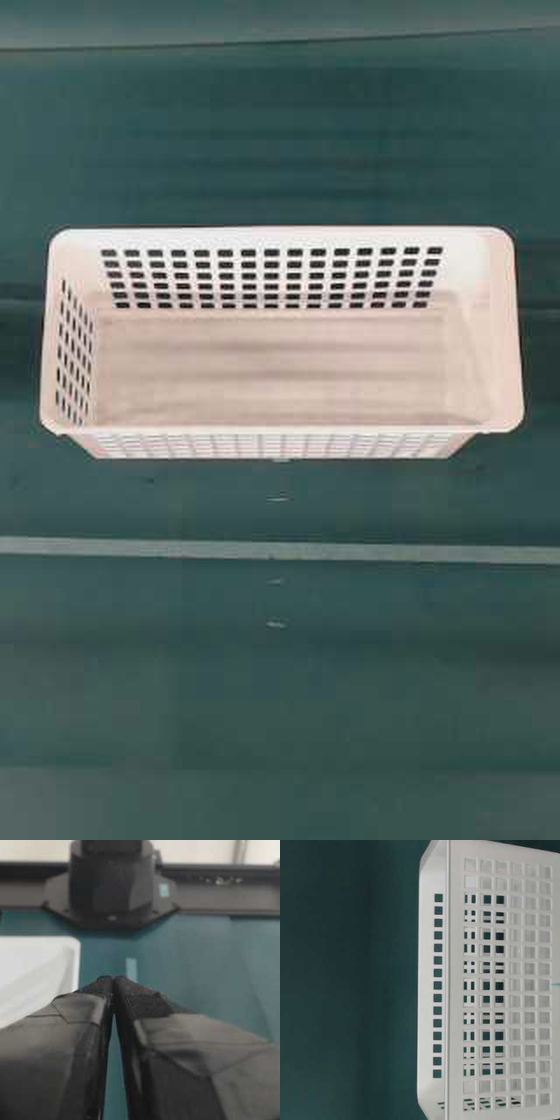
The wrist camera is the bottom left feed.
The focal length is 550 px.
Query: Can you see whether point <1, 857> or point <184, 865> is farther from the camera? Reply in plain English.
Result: Farther: point <1, 857>
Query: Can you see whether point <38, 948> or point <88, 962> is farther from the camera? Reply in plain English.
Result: Farther: point <88, 962>
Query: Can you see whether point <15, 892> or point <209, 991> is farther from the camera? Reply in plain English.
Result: Farther: point <15, 892>
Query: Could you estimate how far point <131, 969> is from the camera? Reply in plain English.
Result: It's about 26.9 inches away.
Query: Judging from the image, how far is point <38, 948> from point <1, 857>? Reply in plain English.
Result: Estimated: 39.5 inches.
